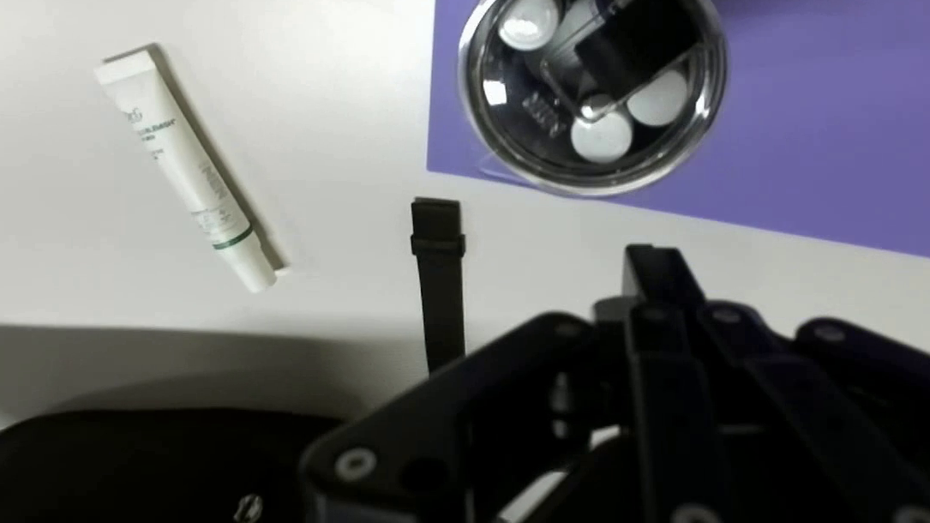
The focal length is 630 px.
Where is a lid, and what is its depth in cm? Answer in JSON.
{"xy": [591, 91], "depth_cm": 20.3}
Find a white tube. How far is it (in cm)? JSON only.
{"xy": [129, 78], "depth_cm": 31.4}
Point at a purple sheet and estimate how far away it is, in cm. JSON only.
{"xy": [895, 142], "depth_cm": 30.6}
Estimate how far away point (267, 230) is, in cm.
37.1
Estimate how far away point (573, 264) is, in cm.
36.6
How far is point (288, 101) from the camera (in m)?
0.323
